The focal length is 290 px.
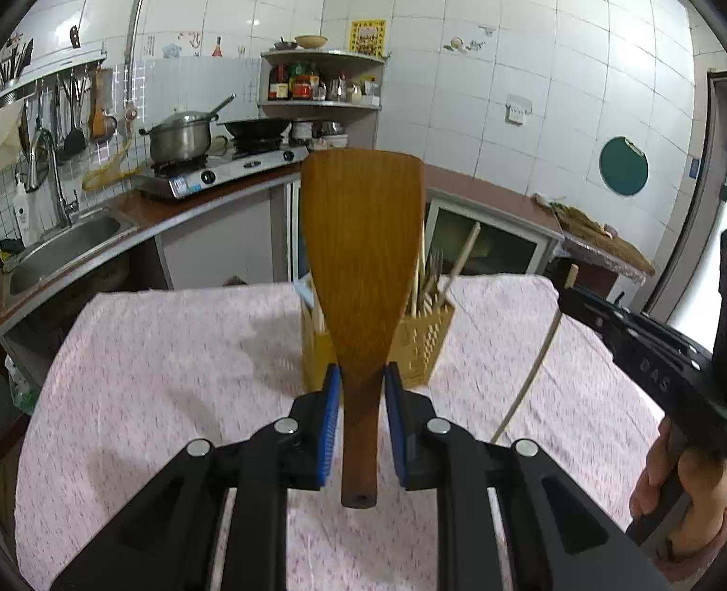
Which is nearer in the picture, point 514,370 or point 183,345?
point 183,345

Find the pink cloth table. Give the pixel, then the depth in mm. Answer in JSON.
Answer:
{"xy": [170, 363], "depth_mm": 330}

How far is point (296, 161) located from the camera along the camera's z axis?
1178 mm

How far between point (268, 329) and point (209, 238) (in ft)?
2.35

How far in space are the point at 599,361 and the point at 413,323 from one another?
0.44 m

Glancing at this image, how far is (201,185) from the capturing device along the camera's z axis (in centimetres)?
79.9

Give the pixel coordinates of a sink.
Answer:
(61, 249)

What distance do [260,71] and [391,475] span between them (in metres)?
1.88

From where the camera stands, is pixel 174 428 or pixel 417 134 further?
pixel 417 134

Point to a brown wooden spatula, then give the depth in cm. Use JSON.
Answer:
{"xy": [363, 249], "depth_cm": 10.3}

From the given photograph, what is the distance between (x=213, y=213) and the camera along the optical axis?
2.967 ft

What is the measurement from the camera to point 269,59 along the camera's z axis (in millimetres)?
1204

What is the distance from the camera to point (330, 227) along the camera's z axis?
0.330 feet

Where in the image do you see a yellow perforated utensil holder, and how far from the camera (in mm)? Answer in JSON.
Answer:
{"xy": [421, 344], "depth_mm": 310}

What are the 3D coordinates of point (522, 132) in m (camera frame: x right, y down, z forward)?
(0.886, -0.900, 1.257)

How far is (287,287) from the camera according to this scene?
19.77 inches

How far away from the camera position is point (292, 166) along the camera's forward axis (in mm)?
1189

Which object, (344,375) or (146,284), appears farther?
(146,284)

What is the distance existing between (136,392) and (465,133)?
1792mm

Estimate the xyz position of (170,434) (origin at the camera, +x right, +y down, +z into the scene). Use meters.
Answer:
(-0.220, 0.159, 0.253)

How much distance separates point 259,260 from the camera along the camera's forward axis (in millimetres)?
1247
